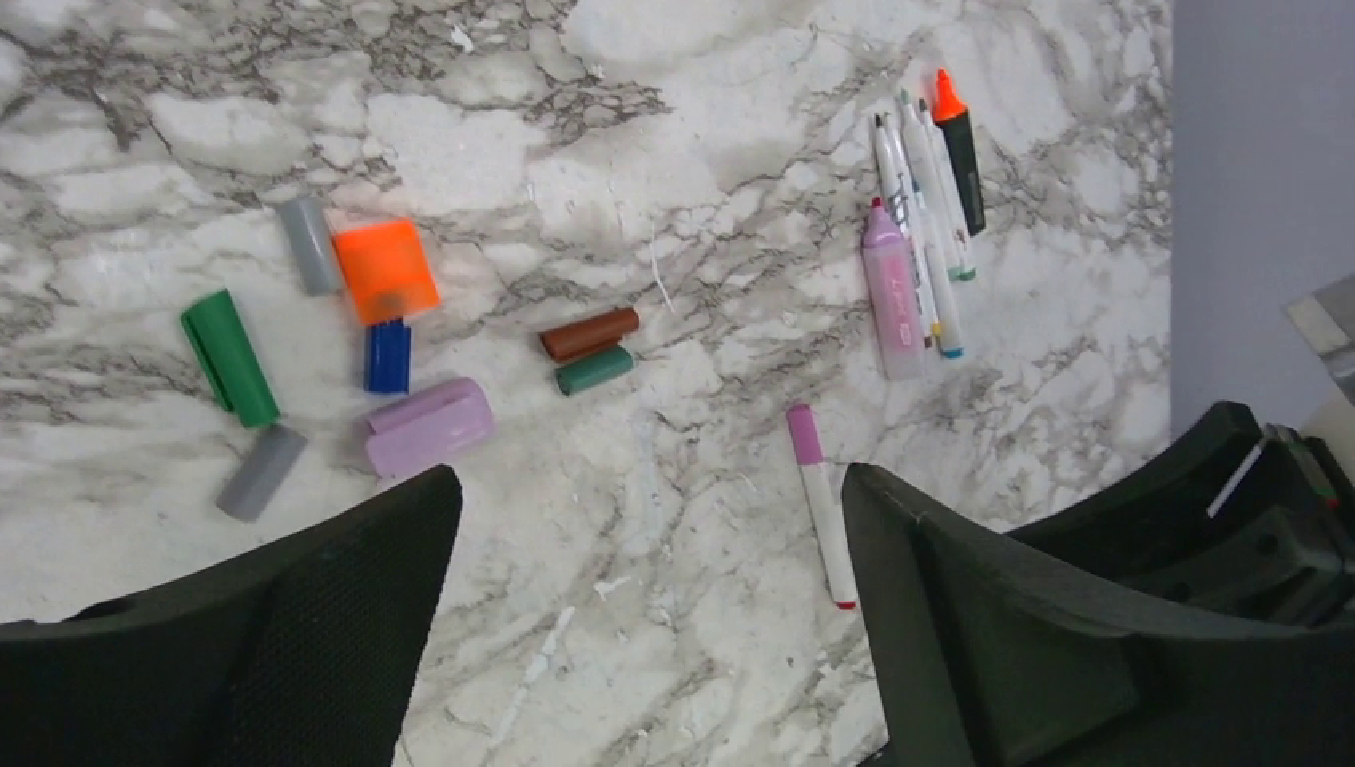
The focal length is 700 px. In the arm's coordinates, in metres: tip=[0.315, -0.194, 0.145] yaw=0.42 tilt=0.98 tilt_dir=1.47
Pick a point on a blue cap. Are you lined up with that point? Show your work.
Blue cap: at (387, 334)
Going straight down, the gripper lands at: (461, 427)
Gap right in the picture ≈ -0.023 m
Gap up in the picture ≈ 0.032 m
Picture right, in the arm's axes = (cos(yaw), sin(yaw)) = (cos(0.42), sin(0.42)) = (0.913, 0.408)
Picture up, in the arm's axes = (-sin(yaw), cos(yaw)) = (-0.408, 0.913)
Move = gap right × picture right + gap up × picture up = -0.023 × (0.913, 0.408) + 0.032 × (-0.408, 0.913) = (-0.034, 0.020) m
Goal = tip + move = (0.315, -0.194) + (-0.034, 0.020) = (0.281, -0.174) m
Length of the move = √((-0.034)² + 0.020²) = 0.039 m
Lined up (within 0.02 m)? 0.039 ≥ 0.02, so no
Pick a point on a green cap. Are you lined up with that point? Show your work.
Green cap: at (213, 328)
Going straight down, the gripper lands at: (461, 427)
Gap right in the picture ≈ -0.071 m
Gap up in the picture ≈ 0.034 m
Picture right, in the arm's axes = (cos(yaw), sin(yaw)) = (cos(0.42), sin(0.42)) = (0.913, 0.408)
Picture up, in the arm's axes = (-sin(yaw), cos(yaw)) = (-0.408, 0.913)
Move = gap right × picture right + gap up × picture up = -0.071 × (0.913, 0.408) + 0.034 × (-0.408, 0.913) = (-0.079, 0.002) m
Goal = tip + move = (0.315, -0.194) + (-0.079, 0.002) = (0.236, -0.192) m
Length of the move = √((-0.079)² + 0.002²) = 0.079 m
Lined up (within 0.02 m)? 0.079 ≥ 0.02, so no
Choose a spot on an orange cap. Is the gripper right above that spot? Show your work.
Orange cap: at (379, 251)
Going straight down, the gripper lands at: (461, 427)
Gap right in the picture ≈ -0.025 m
Gap up in the picture ≈ 0.059 m
Picture right, in the arm's axes = (cos(yaw), sin(yaw)) = (cos(0.42), sin(0.42)) = (0.913, 0.408)
Picture up, in the arm's axes = (-sin(yaw), cos(yaw)) = (-0.408, 0.913)
Move = gap right × picture right + gap up × picture up = -0.025 × (0.913, 0.408) + 0.059 × (-0.408, 0.913) = (-0.047, 0.044) m
Goal = tip + move = (0.315, -0.194) + (-0.047, 0.044) = (0.268, -0.150) m
Length of the move = √((-0.047)² + 0.044²) = 0.064 m
Lined up (within 0.02 m)? 0.064 ≥ 0.02, so no
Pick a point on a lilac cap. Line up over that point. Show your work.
Lilac cap: at (798, 416)
Going straight down, the gripper lands at: (461, 427)
Gap right in the picture ≈ 0.174 m
Gap up in the picture ≈ -0.008 m
Picture right, in the arm's axes = (cos(yaw), sin(yaw)) = (cos(0.42), sin(0.42)) = (0.913, 0.408)
Picture up, in the arm's axes = (-sin(yaw), cos(yaw)) = (-0.408, 0.913)
Move = gap right × picture right + gap up × picture up = 0.174 × (0.913, 0.408) + (-0.008) × (-0.408, 0.913) = (0.162, 0.064) m
Goal = tip + move = (0.315, -0.194) + (0.162, 0.064) = (0.477, -0.130) m
Length of the move = √(0.162² + 0.064²) = 0.174 m
Already lined up (within 0.02 m)? 0.174 ≥ 0.02, so no
